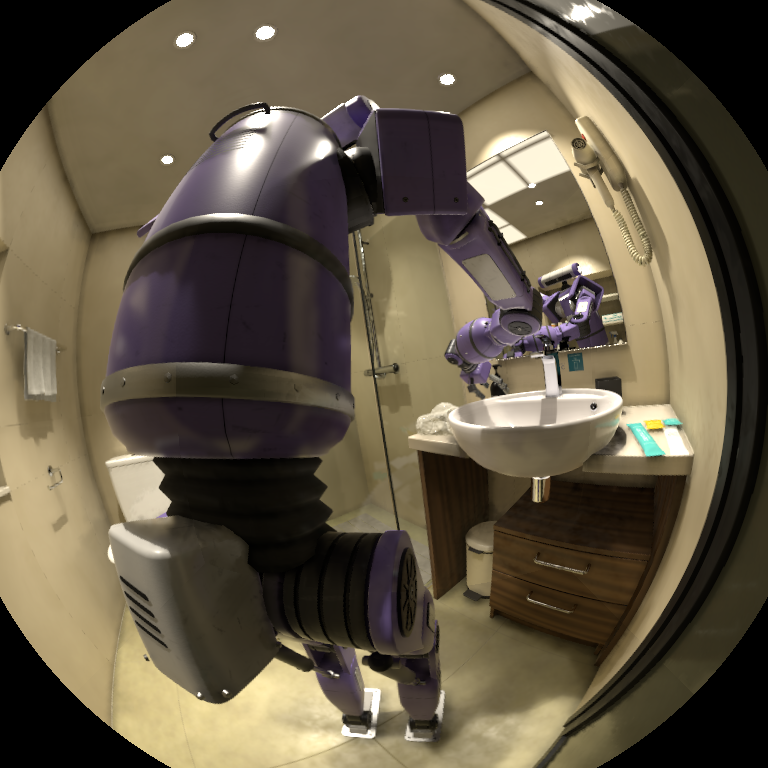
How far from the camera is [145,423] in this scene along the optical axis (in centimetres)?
9.4

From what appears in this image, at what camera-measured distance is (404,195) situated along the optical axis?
251 mm

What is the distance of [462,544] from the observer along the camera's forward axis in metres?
0.98

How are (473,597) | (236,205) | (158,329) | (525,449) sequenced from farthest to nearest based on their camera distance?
1. (473,597)
2. (525,449)
3. (236,205)
4. (158,329)

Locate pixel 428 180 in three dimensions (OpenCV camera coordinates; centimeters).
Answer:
(5.2, -23.9, 24.3)

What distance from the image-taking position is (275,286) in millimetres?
134

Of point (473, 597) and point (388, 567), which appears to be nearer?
point (388, 567)

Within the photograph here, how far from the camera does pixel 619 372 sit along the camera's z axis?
2.028 ft

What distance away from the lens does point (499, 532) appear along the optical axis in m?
0.66

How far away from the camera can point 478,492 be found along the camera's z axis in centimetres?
105.4

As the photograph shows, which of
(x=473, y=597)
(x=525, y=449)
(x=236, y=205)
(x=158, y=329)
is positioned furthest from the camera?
(x=473, y=597)

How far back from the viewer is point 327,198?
0.629ft

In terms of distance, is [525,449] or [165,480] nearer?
[165,480]

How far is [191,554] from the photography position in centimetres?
9.1

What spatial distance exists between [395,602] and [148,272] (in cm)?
25.5

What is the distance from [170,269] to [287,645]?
4.202 feet

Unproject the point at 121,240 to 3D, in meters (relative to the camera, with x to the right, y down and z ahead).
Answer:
(-1.751, -0.957, 0.941)

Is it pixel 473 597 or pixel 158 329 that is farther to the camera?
pixel 473 597

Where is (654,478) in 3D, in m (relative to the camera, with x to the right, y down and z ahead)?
(0.908, 0.317, 0.511)

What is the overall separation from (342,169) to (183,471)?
1.135ft

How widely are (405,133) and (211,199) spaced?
0.23 meters

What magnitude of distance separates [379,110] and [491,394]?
0.95 meters

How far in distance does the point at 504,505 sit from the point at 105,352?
7.689 ft
